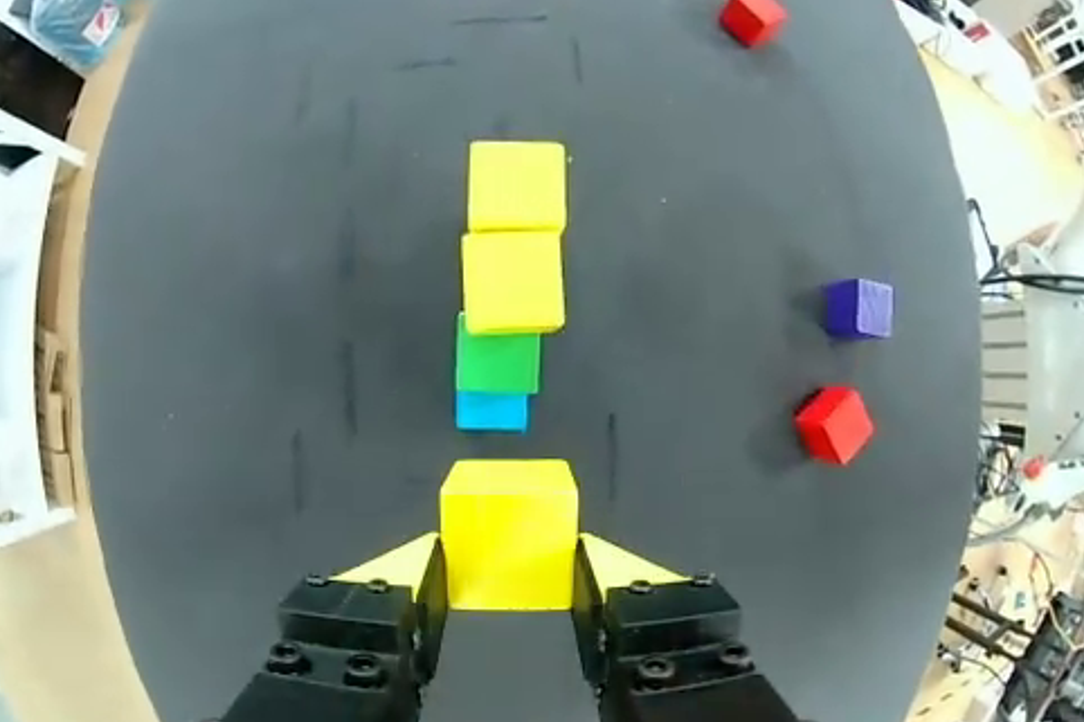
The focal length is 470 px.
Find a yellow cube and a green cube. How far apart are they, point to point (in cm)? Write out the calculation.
Yellow cube: at (509, 509), depth ~ 10.6 cm
Green cube: at (493, 363), depth ~ 17.4 cm
Offset in the image plane ~ 3.4 cm
Depth offset = 17.4 - 10.6 = 6.8 cm
Total distance = sqrt(offset in the image plane**2 + depth offset**2) = sqrt(3.4**2 + 6.8**2) = 7.6 cm
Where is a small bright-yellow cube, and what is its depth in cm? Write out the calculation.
Location: (513, 277)
Edges: (510, 232), (515, 331)
Size in the image = sqrt((515 - 510)**2 + (331 - 232)**2) = 99 px
True size ~ 3.1 cm
Depth = focal length * true size / size in the image = 470 * 3.1 / 99 = 14.7 cm
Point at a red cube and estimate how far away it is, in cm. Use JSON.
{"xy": [833, 423], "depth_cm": 20.3}
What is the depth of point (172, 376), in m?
0.230
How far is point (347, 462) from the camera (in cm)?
23.1
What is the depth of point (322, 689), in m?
0.053
